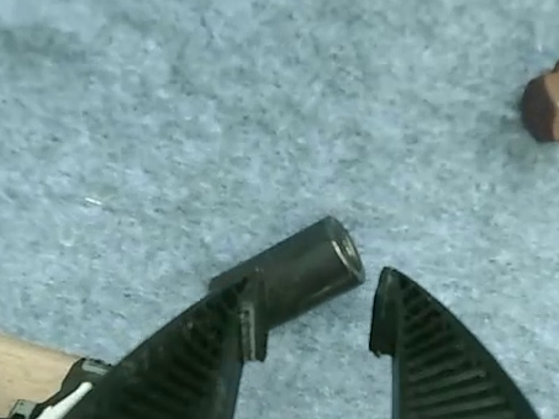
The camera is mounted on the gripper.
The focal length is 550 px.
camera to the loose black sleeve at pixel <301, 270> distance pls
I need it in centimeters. 12.2 cm.
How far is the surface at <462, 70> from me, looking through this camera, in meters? 0.116 m.
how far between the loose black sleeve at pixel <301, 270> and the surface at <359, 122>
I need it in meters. 0.035 m.
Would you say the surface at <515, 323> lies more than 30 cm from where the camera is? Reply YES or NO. NO.
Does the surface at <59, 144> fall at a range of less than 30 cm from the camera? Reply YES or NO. YES.
